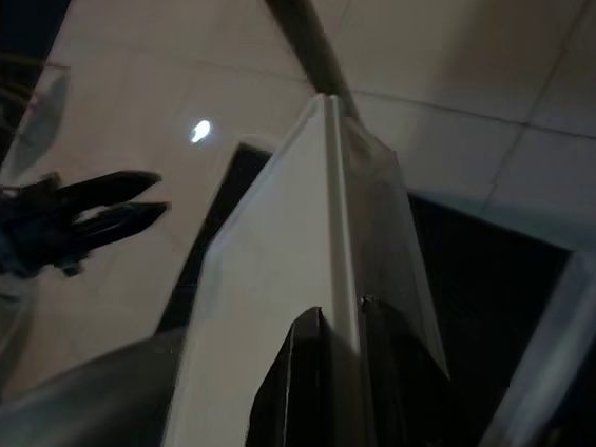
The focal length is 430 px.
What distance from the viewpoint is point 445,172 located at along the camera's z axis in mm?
837

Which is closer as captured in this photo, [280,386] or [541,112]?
[280,386]

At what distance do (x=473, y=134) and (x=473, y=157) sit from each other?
4.8 centimetres

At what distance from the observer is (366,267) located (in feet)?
0.433

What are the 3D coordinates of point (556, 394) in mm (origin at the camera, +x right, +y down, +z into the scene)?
(382, 253, 618)

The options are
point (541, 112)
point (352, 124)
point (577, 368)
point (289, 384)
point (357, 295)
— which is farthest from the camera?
point (541, 112)

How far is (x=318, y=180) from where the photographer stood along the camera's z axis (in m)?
0.157

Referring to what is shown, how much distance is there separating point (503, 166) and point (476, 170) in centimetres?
4.8

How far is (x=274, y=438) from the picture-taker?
6.7cm

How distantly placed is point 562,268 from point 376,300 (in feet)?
2.254

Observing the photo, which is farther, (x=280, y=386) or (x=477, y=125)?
(x=477, y=125)

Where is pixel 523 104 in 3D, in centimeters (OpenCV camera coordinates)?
(41.9, -22.0, 78.5)

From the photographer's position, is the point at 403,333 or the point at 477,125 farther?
the point at 477,125

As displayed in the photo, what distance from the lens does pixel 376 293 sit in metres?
0.130

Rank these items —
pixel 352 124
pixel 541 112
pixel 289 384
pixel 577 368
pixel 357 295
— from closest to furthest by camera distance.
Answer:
pixel 289 384 < pixel 357 295 < pixel 352 124 < pixel 577 368 < pixel 541 112

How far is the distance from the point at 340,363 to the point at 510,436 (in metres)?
0.700

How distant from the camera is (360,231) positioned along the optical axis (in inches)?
5.46

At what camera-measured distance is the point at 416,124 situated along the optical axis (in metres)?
0.900

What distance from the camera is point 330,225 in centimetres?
13.2

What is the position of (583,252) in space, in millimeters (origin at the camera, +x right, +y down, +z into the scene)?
(442, 45, 648)

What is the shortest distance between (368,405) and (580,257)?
707 mm

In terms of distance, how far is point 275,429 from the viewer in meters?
0.069

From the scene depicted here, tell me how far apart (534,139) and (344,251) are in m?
0.775
